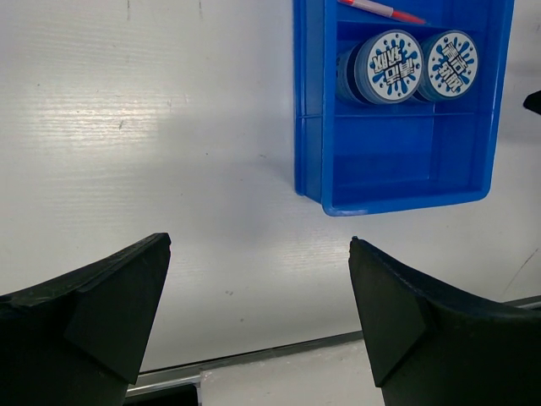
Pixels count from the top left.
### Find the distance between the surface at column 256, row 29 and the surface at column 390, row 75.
My estimate is 5.5 inches.

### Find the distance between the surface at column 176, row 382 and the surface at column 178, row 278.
My estimate is 5.1 inches.

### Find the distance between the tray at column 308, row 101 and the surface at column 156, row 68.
My estimate is 5.8 inches.

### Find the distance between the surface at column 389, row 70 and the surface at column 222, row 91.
My estimate is 6.3 inches.

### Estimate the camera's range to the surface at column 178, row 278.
I'd estimate 14.2 inches.

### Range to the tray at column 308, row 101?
About 12.5 inches from the camera.

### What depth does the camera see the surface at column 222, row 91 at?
13.1 inches, roughly.

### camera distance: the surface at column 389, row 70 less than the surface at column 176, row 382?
yes

